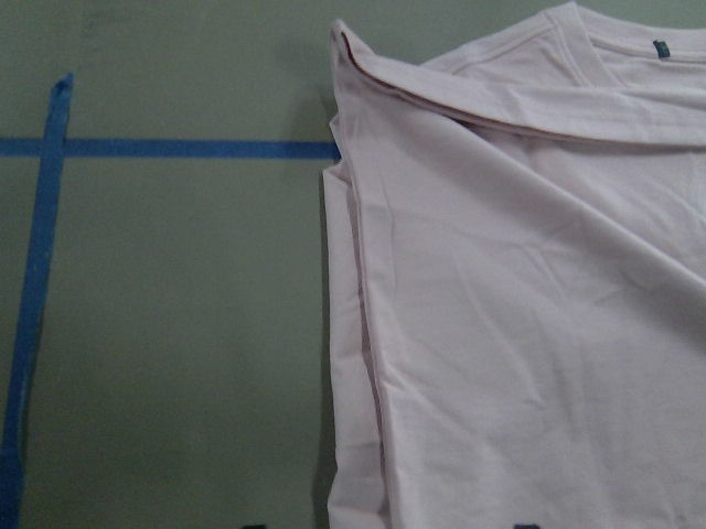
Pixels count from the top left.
Tell me how far into the scene the spot at (x=576, y=444) sits, measured from the camera. Give it in cm.
22.7 centimeters

Which one's further back, the spot at (x=330, y=168) or the spot at (x=25, y=477)?
The spot at (x=330, y=168)

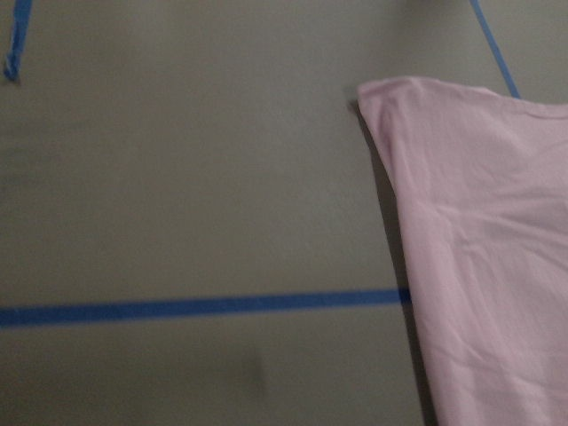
Tell me how far into the scene the spot at (x=422, y=398) sits, measured from the camera. Give it in cm.
23.0 centimeters

Which one's further back, the spot at (x=42, y=249) or the spot at (x=431, y=280)?
The spot at (x=431, y=280)

